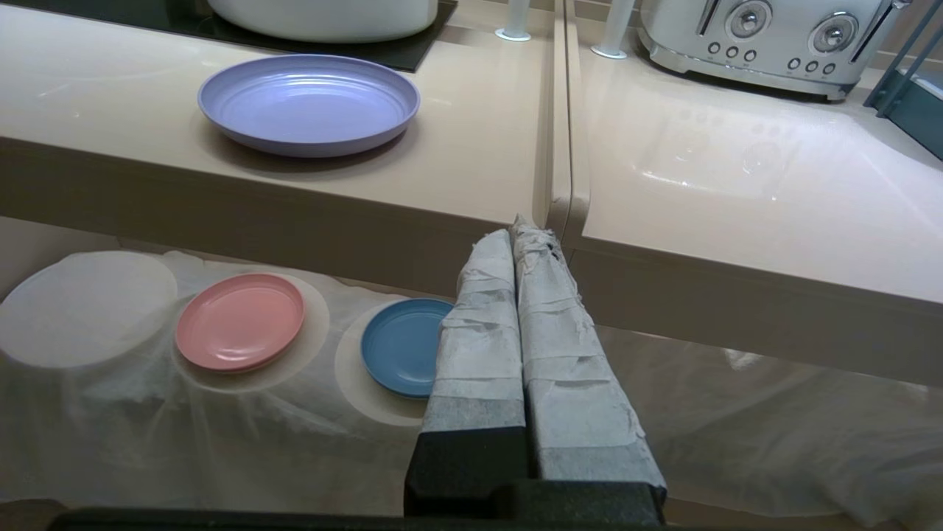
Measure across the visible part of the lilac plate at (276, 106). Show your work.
Real span ≈ 19.9 cm
Edges: (199, 106), (419, 106)
Span in the image = 419 − 199 = 220 px
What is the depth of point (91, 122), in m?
0.419
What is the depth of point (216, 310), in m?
0.797
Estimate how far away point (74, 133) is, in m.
0.405
